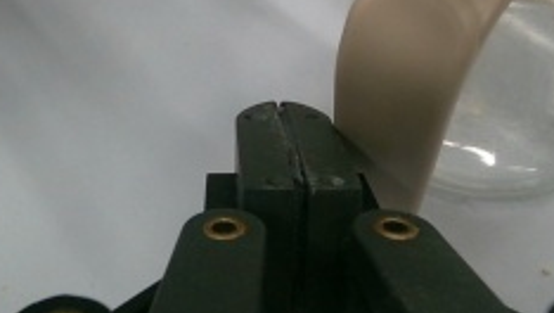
Measured from the camera, the farther of the point at (8, 1) and the beige handle at (413, 48) is the point at (8, 1).
Measured from the camera, the point at (353, 235) is 7.1 cm away.
The camera depth at the point at (280, 226) is 7.9 cm.
In camera coordinates, the point at (121, 133) has a depth of 17.0 cm.
Measured from the camera, the point at (271, 157) is 8.6 cm away.
The point at (323, 58) has a depth from the camera of 17.5 cm.
Straight-line distance, the point at (121, 133) to the beige handle at (413, 48): 11.9 cm.
